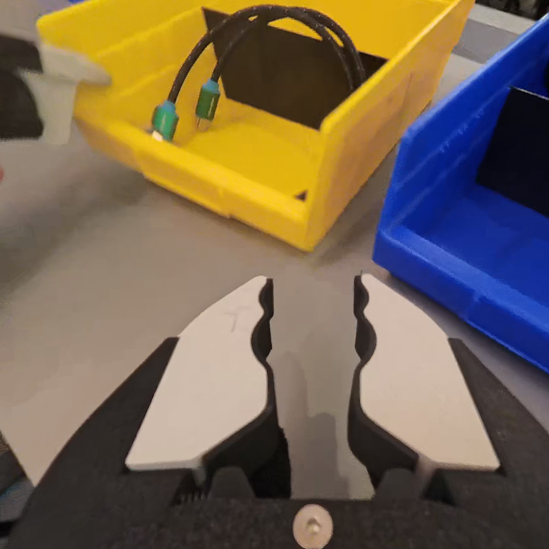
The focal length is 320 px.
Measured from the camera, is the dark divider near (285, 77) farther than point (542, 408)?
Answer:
Yes.
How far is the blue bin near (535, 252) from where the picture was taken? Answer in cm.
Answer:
22
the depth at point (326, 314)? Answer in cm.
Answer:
21
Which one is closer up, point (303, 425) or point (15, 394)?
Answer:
point (303, 425)
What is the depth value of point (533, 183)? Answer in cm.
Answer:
23
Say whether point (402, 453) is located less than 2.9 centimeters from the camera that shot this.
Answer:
No.
